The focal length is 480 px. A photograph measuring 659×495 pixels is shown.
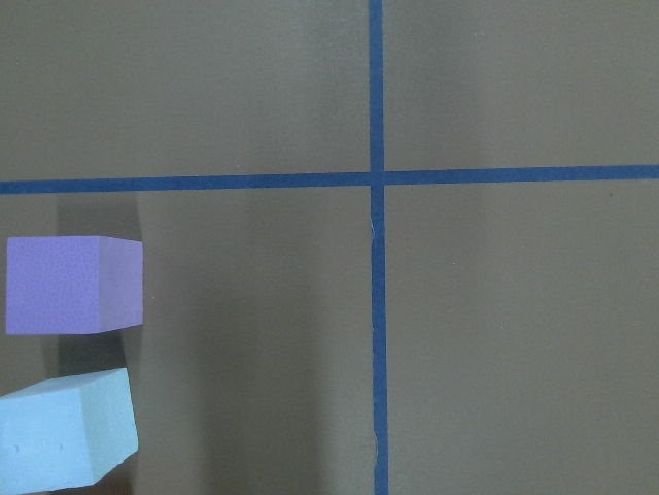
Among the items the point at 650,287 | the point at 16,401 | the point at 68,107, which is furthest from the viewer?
the point at 68,107

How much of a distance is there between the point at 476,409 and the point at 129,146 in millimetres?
319

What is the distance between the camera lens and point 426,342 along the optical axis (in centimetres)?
34.0

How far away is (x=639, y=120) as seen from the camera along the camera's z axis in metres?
0.337

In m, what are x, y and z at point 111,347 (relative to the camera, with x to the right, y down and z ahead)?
(-0.162, 0.075, 0.352)

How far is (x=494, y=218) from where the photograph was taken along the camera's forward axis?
13.40 inches

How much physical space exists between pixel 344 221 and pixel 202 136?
0.124 metres

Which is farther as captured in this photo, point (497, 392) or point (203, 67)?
point (203, 67)

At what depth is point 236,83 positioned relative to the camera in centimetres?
35.5

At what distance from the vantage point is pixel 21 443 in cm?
28.3

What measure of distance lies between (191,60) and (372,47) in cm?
13.6

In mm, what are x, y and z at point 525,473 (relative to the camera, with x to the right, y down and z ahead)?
(137, 160, 332)

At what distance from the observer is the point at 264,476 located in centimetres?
34.2

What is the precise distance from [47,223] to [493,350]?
0.343 meters

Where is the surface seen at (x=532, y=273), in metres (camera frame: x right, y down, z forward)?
(0.144, 0.020, 0.337)

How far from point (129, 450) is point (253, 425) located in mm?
88

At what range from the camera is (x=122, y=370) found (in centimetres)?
34.4

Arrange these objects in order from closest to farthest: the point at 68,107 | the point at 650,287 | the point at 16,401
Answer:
the point at 16,401 → the point at 650,287 → the point at 68,107

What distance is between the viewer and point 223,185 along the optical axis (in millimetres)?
352

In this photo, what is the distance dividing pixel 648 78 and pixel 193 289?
36.2 centimetres

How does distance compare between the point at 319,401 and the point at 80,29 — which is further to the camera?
the point at 80,29

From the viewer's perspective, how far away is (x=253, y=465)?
343 mm

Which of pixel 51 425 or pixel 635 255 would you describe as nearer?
pixel 51 425
